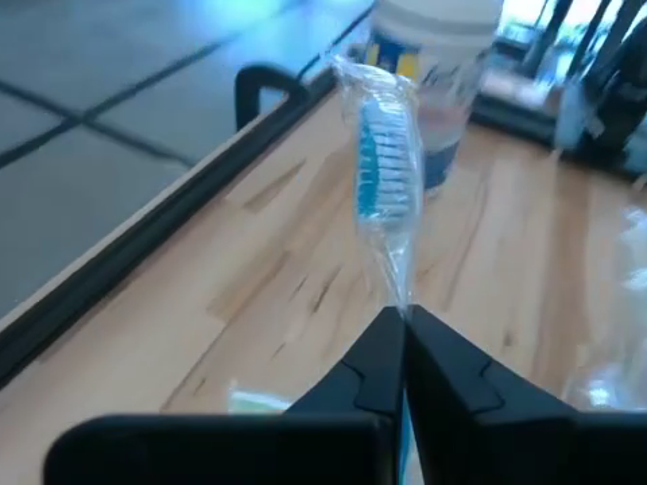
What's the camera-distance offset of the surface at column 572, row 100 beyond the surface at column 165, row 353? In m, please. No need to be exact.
0.26 m

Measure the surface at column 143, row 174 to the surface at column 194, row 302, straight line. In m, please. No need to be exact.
1.55 m

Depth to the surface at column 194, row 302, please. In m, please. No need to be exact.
0.35 m

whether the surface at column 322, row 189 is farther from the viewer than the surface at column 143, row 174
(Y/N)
N

